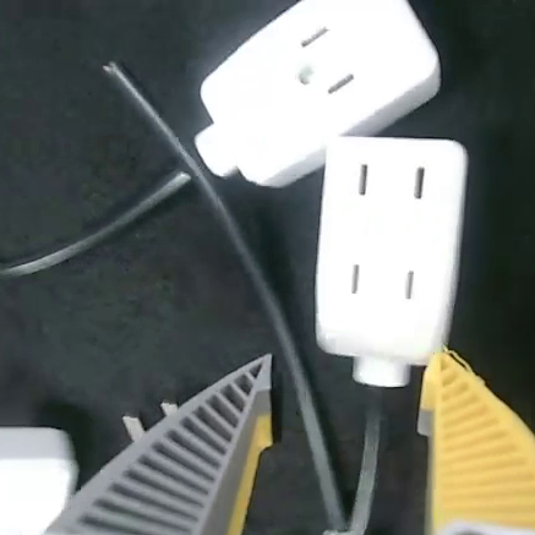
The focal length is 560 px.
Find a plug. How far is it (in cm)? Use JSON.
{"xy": [336, 67], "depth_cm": 12.1}
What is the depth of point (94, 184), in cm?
16.2
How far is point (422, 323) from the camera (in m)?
0.120
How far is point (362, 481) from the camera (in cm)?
14.9
